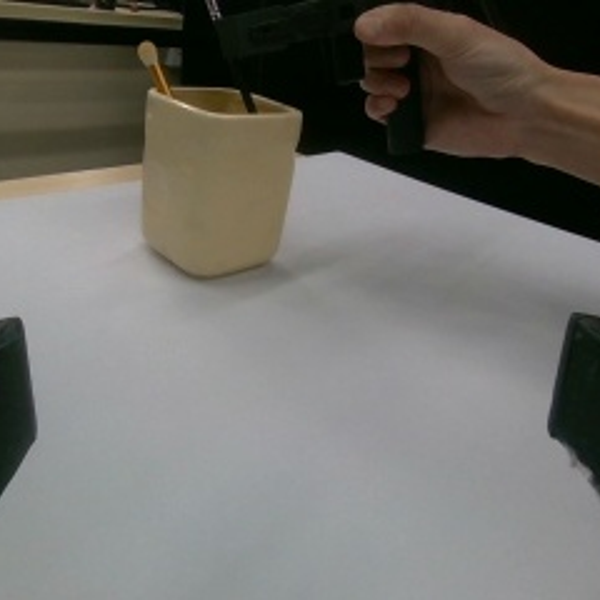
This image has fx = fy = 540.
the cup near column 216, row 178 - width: 100 mm.
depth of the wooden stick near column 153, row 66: 350 mm.
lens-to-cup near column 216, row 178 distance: 327 mm.
